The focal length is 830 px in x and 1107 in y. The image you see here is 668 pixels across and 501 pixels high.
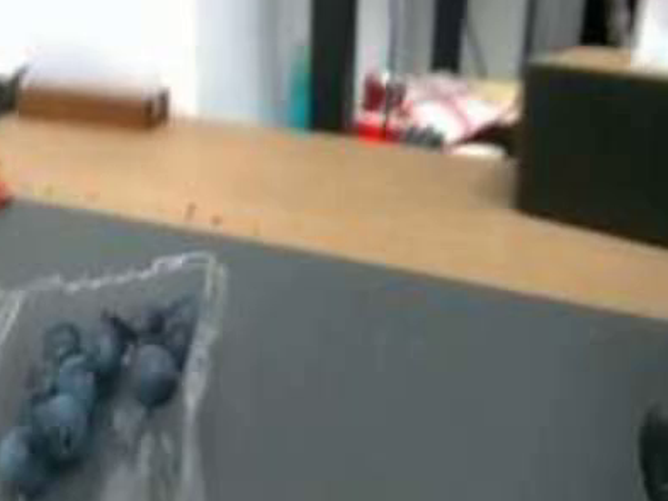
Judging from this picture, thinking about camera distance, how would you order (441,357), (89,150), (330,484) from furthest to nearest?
(89,150) → (441,357) → (330,484)

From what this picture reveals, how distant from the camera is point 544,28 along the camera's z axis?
2.00m

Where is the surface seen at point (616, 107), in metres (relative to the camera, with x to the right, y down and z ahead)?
(0.176, -0.065, 0.560)

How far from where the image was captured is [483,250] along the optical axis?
0.54m

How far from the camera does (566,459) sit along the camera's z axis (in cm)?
34.7

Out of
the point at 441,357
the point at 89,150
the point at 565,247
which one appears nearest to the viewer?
the point at 441,357

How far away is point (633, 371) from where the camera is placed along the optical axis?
1.361 ft

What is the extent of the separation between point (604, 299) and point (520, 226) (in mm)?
107

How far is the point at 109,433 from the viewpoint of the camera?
337mm

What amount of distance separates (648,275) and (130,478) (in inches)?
13.25

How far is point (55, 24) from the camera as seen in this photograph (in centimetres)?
83.8

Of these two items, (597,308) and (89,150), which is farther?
(89,150)

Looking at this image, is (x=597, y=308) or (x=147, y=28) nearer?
(x=597, y=308)

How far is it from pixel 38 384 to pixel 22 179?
33.2 cm

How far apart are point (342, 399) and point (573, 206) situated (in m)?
0.27

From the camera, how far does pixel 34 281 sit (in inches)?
18.67

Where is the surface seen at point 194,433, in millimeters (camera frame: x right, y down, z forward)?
(-59, 59, 343)

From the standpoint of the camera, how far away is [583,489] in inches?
12.98

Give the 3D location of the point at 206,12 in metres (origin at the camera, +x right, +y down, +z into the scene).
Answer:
(-0.126, -0.172, 0.819)

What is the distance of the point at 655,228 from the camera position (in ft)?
1.85

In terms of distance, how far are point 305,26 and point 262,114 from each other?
0.405 ft

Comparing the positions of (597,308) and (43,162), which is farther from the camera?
(43,162)

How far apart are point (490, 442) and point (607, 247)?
0.775 ft
